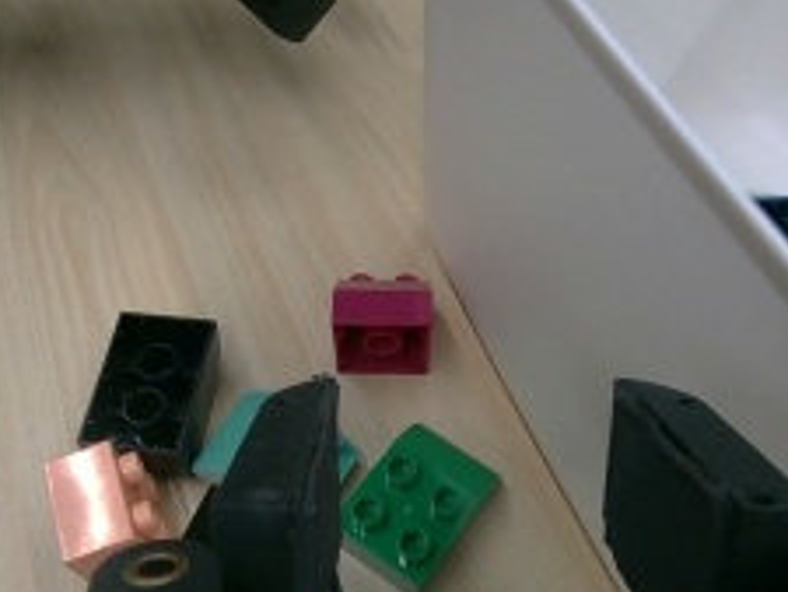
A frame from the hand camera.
- Judging from the image, how far is the magenta brick near (379, 324) from the pink brick near (96, 506) (inches)?
= 3.8
- Distance from the green brick near (418, 502) to the black brick near (148, 380) (inches)?
= 3.7
- The magenta brick near (379, 324) is how far from the camera (inches)?
= 9.3
- Which has more distance from the camera: the pink brick near (96, 506) or the black brick near (148, 380)?
= black brick
- Can I get the width of the green brick near (418, 502) (inches)?
= 1.3
